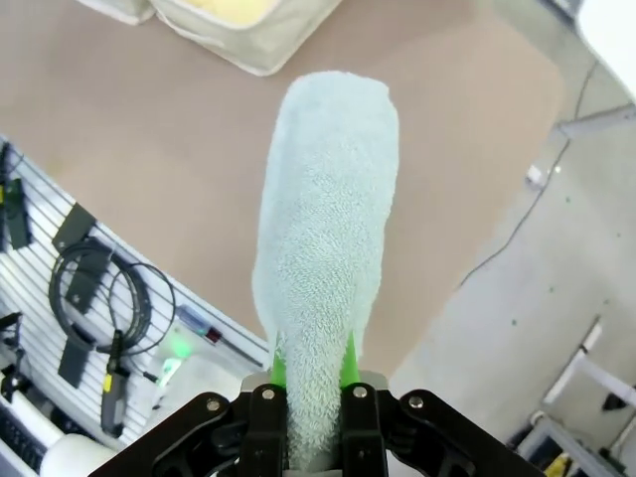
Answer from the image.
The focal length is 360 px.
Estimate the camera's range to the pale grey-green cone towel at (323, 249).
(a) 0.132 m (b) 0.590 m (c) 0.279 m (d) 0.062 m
a
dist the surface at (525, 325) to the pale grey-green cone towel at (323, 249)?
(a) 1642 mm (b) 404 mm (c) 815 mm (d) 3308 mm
a
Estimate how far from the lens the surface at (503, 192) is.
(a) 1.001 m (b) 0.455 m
b
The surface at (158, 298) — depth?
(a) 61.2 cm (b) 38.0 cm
a
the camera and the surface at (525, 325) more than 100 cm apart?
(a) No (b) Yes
b
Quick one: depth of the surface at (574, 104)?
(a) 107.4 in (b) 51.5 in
b
